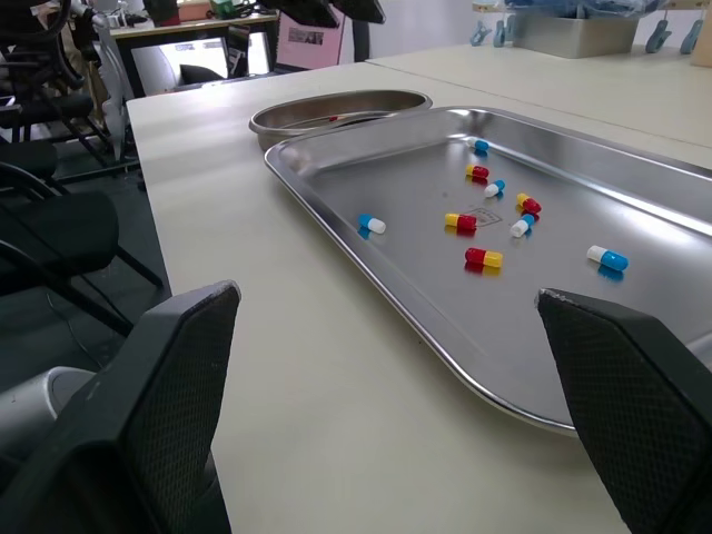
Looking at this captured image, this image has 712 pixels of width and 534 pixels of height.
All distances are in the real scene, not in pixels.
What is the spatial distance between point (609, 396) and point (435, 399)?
0.281 ft

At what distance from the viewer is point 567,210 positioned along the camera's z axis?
0.265 m

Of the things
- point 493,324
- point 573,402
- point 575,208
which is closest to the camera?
point 573,402

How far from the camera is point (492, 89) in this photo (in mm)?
540

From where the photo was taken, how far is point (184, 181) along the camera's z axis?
1.177ft

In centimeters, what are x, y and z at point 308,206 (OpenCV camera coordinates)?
(-2.7, -3.6, 24.3)

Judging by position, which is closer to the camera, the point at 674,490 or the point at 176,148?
the point at 674,490

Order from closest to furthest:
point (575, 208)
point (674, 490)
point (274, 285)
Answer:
point (674, 490) < point (274, 285) < point (575, 208)

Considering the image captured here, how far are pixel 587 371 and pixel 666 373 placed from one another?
0.019 metres

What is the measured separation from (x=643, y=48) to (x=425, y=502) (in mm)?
832

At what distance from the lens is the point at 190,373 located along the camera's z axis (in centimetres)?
7.2

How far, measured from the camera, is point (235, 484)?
135 millimetres

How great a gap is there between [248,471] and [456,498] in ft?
0.214

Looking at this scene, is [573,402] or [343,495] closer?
[573,402]

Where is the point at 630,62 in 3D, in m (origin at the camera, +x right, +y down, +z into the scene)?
(0.387, -0.296, 0.603)

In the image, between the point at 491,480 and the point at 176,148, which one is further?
the point at 176,148

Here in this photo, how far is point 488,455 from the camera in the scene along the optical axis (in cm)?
13.5

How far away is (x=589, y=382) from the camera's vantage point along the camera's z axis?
0.268ft

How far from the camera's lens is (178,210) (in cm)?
31.3

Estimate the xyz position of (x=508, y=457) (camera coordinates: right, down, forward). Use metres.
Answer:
(0.047, 0.058, 0.134)

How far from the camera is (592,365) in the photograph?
0.263 feet

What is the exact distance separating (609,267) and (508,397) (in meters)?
0.126

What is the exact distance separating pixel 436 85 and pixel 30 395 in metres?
0.557
